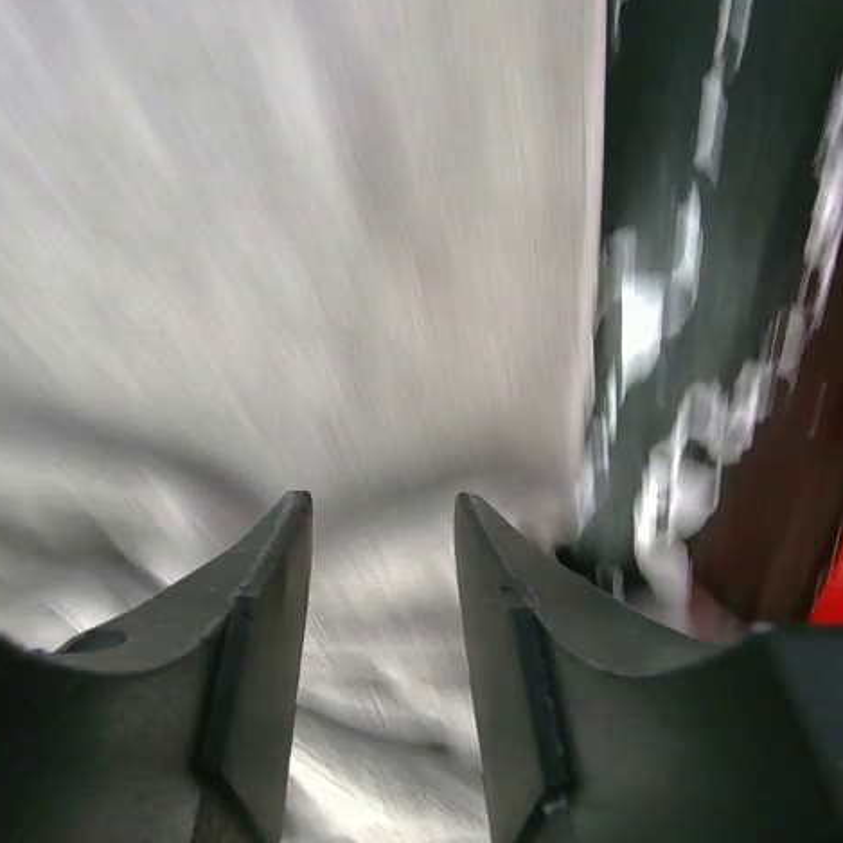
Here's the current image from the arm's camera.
[request] Distance from the end of the fingers to the grey cloth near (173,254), please. (Unit: m) Round it. Answer in JSON.
[reply] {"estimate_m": 0.16}
